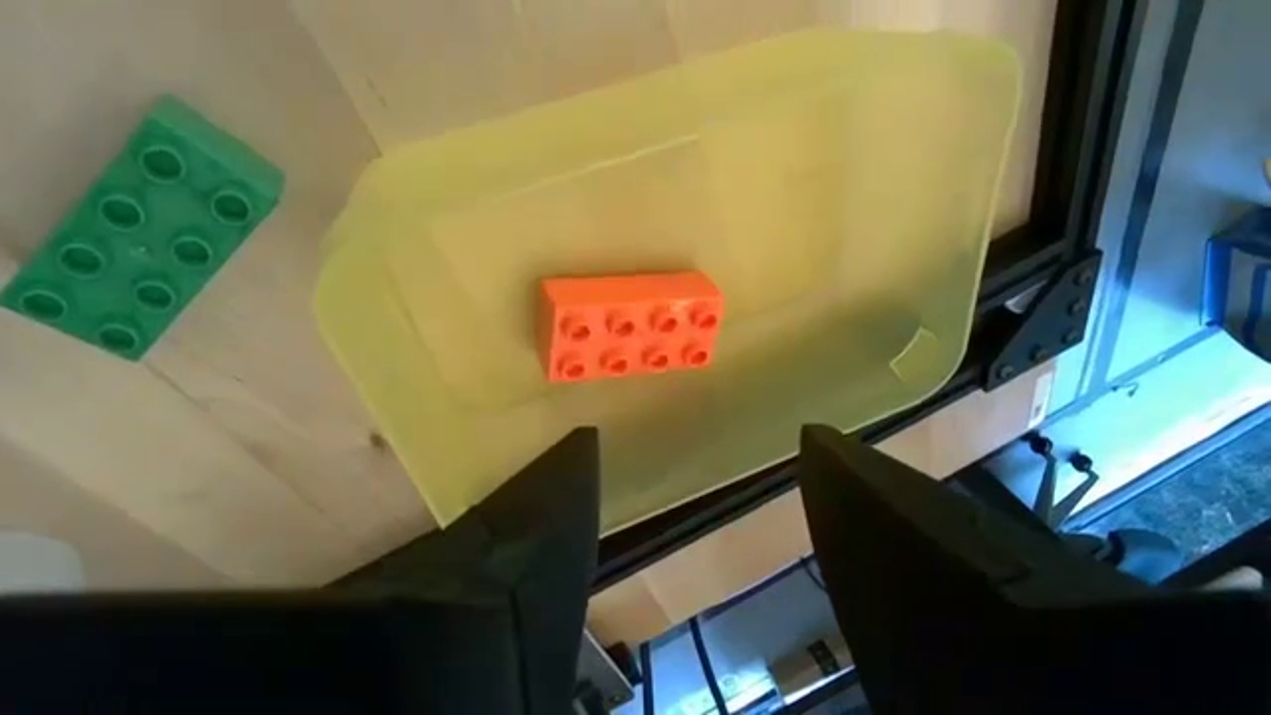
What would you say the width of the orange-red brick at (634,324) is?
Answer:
Around 3.6 centimetres
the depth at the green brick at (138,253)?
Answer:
Around 16.0 centimetres
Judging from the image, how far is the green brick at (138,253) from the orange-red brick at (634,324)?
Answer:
Around 14.0 centimetres
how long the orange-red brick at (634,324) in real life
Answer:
Around 6.3 centimetres
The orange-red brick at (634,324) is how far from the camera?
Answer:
Around 22.3 centimetres
